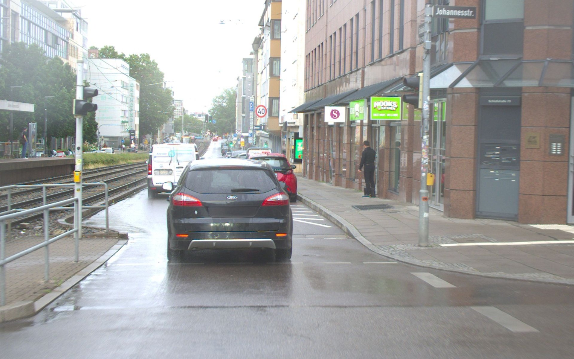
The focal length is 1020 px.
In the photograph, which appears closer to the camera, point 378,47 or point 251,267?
point 251,267

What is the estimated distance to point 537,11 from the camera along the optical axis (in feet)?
65.7

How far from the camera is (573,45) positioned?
19.8 meters

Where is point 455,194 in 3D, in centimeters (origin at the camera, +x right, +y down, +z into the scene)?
(361, 40, 2170)

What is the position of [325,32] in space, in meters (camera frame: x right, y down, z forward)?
(2.06, -7.30, 52.55)

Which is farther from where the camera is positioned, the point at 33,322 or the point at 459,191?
the point at 459,191

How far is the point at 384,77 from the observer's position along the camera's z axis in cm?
3172

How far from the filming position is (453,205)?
73.0 ft

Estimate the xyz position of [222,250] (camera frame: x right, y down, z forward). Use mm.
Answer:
(-877, 1049, 14452)

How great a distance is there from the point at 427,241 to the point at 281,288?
5.93 meters

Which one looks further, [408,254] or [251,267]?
[408,254]

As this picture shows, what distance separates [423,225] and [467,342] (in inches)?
446

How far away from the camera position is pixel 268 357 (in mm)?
7882

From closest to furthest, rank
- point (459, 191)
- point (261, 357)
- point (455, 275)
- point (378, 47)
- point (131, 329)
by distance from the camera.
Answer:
point (261, 357) < point (131, 329) < point (455, 275) < point (459, 191) < point (378, 47)

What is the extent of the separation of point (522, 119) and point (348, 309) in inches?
440

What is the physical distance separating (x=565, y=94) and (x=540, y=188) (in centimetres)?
187

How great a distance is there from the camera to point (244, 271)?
13.6m

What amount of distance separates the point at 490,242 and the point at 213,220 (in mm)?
5462

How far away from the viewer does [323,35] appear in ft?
173

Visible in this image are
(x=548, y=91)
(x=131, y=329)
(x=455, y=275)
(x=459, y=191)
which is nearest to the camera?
(x=131, y=329)

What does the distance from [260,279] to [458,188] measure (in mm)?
8737

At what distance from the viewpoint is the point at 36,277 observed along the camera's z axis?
1253 centimetres

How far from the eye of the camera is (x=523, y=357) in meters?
7.89
